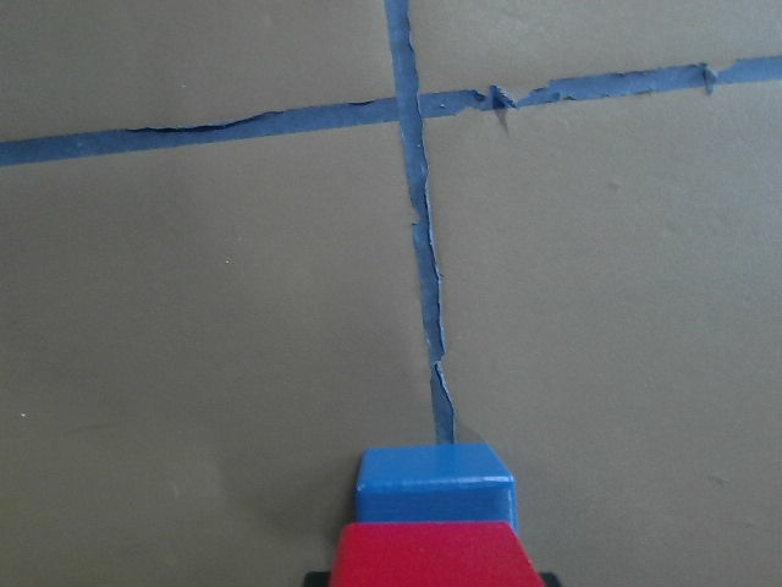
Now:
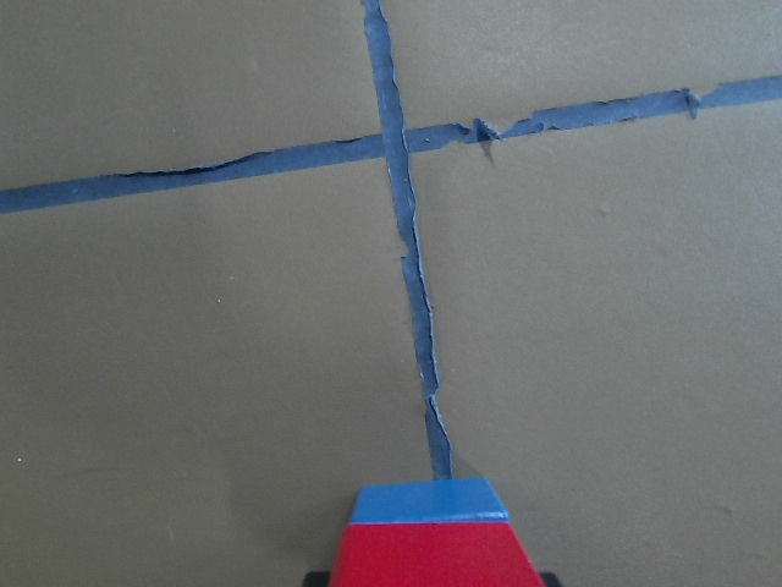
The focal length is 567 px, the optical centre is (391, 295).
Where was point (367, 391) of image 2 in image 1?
[374, 357]
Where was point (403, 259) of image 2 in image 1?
[414, 226]
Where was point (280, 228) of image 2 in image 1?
[290, 190]
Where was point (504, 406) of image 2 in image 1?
[508, 375]
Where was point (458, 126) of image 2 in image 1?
[474, 92]
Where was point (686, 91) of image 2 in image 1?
[703, 65]
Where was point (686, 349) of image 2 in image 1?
[689, 324]
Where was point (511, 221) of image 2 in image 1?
[523, 192]
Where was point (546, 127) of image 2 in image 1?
[562, 97]
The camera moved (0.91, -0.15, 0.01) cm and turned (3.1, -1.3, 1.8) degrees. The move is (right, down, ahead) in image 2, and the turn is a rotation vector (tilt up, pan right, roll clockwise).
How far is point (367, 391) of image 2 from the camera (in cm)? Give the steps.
In image 1: (374, 357)
Lens distortion: small
With the camera's turn undone = (374, 357) rotated by (-3.1, 1.3, -1.8) degrees = (389, 389)
Parallax in x = 389 − 367 = 22 px
Pixels from centre = 389 − 391 = -2 px
Depth = (focal length × move right − pixels from centre × move ahead) ÷ parallax = (567 × 0.91 − (-2) × 0.01) ÷ 22 = (515.97 − (-0.02)) ÷ 22 = 515.99 ÷ 22 = 23.5 cm
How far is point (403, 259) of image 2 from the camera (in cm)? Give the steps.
In image 1: (414, 226)
Lens distortion: small
With the camera's turn undone = (414, 226) rotated by (-3.1, 1.3, -1.8) degrees = (425, 256)
Parallax in x = 425 − 403 = 22 px
Pixels from centre = 425 − 391 = 34 px
Depth = (focal length × move right − pixels from centre × move ahead) ÷ parallax = (567 × 0.91 − 34 × 0.01) ÷ 22 = (515.97 − 0.34) ÷ 22 = 515.63 ÷ 22 = 23.4 cm
